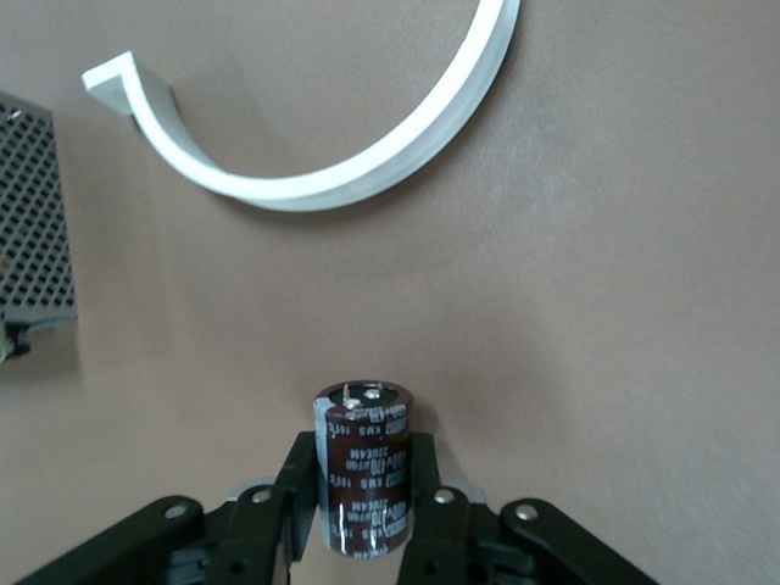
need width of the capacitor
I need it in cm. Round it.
About 3 centimeters
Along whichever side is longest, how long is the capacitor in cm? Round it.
About 5 centimeters
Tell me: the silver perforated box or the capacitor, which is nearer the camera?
The capacitor
